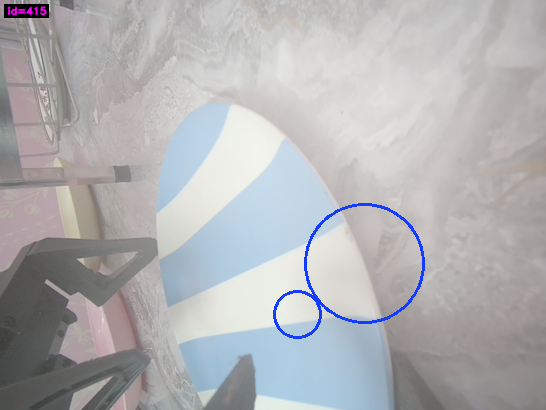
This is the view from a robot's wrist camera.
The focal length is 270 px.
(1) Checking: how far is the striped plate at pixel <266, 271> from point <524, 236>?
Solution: 4.0 inches.
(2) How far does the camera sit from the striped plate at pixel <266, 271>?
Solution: 5.2 inches.
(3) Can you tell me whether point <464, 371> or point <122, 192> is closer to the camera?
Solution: Point <464, 371>.
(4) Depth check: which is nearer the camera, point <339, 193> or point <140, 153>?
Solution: Point <339, 193>.
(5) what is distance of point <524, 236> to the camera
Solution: 2.2 inches.
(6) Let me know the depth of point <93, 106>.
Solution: 15.3 inches.
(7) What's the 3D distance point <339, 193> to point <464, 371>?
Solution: 2.6 inches.
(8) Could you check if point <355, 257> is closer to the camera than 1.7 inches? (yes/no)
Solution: No.
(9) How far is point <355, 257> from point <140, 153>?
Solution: 9.5 inches.
